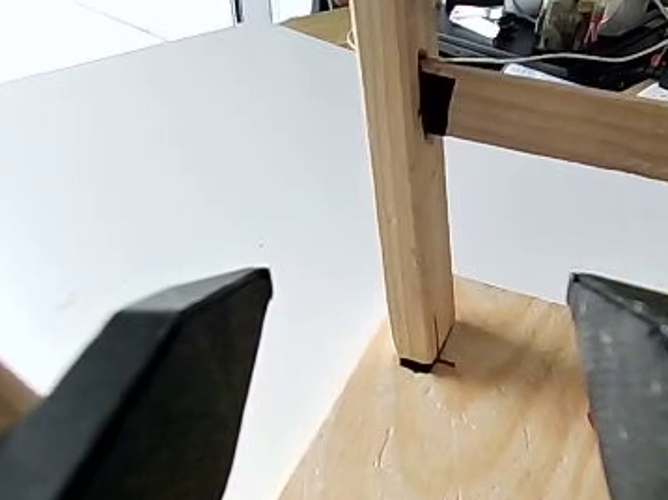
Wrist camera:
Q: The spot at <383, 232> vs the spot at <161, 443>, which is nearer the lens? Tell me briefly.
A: The spot at <161, 443> is closest.
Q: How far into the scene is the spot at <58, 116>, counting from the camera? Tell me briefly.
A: The spot at <58, 116> sits about 446 mm away.
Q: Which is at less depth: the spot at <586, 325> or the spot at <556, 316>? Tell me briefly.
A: It's the spot at <586, 325>.
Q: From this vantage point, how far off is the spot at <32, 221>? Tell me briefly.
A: Depth: 348 mm.
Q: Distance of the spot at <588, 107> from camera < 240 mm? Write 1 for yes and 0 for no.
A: 1
